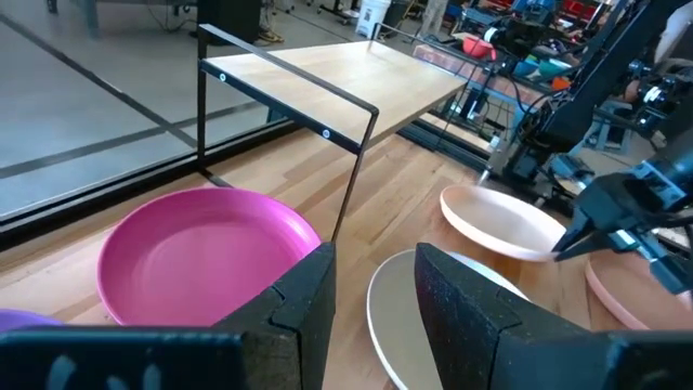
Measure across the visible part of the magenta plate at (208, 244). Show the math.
True size ≈ 18.7 cm
Edge pixels: (110, 310), (274, 200)
Apparent size = sqrt((274 - 110)^2 + (310 - 200)^2) = 197 px
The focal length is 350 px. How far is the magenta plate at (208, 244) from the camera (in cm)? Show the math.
Depth = focal length * true size / apparent size = 350 * 18.7 / 197 = 33.2 cm
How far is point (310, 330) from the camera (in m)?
0.064
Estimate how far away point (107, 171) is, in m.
1.642
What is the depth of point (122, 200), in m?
0.371
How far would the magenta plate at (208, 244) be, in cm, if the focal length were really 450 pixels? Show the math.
Depth = focal length * true size / apparent size = 450 * 18.7 / 197 = 42.7 cm
